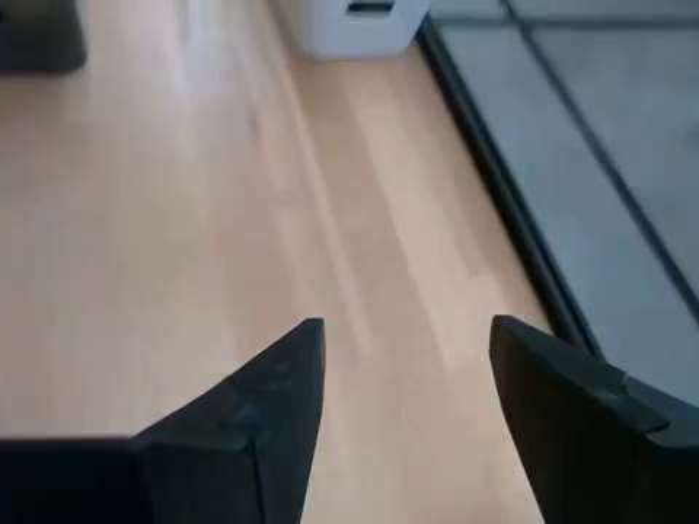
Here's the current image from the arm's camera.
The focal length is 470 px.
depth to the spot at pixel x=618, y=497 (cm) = 6.2
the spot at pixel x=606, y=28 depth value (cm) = 225.4
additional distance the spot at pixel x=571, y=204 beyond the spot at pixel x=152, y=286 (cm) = 131.9
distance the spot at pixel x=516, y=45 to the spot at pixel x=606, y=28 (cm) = 62.2
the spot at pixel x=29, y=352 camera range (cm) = 28.5
